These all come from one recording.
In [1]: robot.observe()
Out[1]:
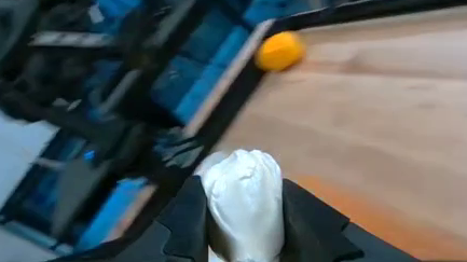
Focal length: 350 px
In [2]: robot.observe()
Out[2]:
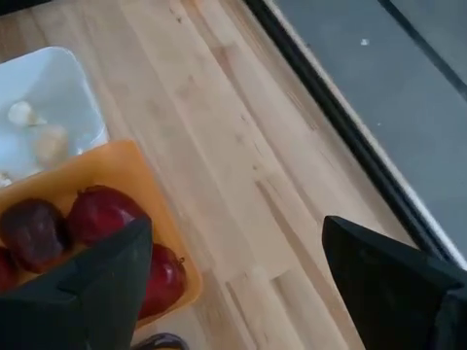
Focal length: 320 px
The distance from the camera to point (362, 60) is 162.7 centimetres.
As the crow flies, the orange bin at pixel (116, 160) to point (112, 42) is 21.8 centimetres.
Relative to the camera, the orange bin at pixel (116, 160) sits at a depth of 34.9 centimetres.
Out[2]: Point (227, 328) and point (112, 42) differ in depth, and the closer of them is point (227, 328).
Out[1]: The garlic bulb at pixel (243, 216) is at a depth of 8.8 centimetres.
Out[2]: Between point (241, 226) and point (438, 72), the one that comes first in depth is point (241, 226).
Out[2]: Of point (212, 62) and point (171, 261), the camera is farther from point (212, 62).
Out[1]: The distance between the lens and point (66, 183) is 112.6 centimetres.
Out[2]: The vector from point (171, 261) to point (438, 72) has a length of 183.8 centimetres.
